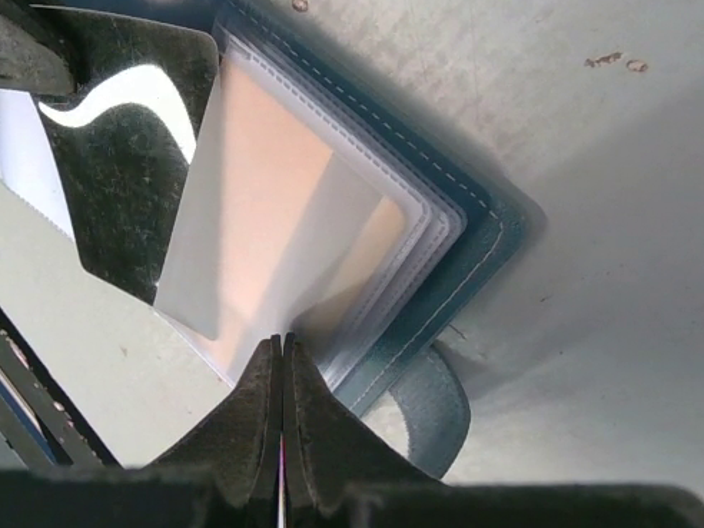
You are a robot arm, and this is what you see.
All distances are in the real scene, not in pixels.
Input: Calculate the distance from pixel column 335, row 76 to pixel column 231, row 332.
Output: Just about 7.4 centimetres.
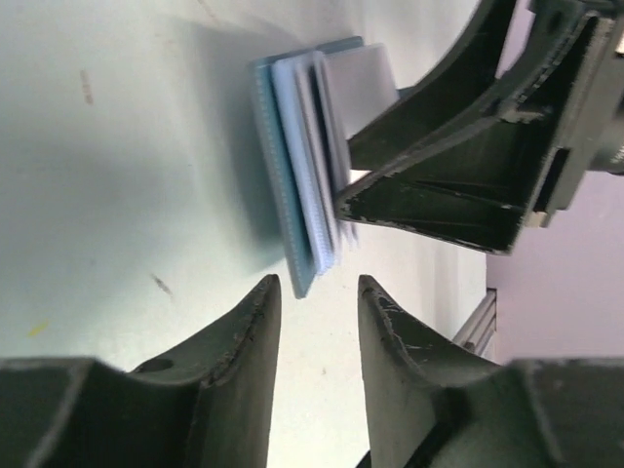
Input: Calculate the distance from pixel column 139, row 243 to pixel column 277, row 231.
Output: Just about 7.9 centimetres.
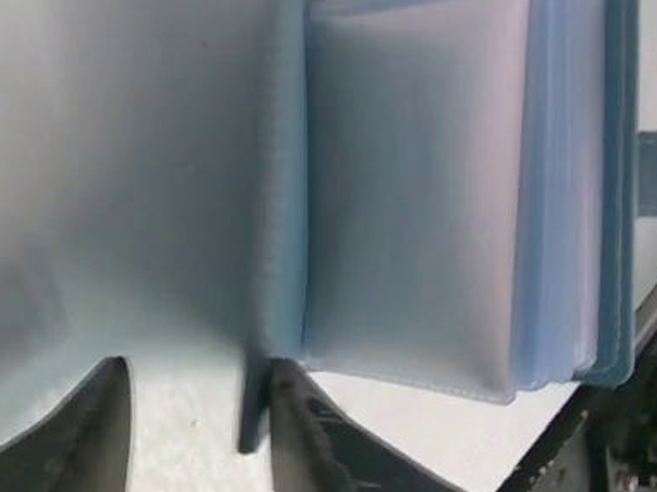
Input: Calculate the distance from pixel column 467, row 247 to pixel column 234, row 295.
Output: Just about 6.0 centimetres.
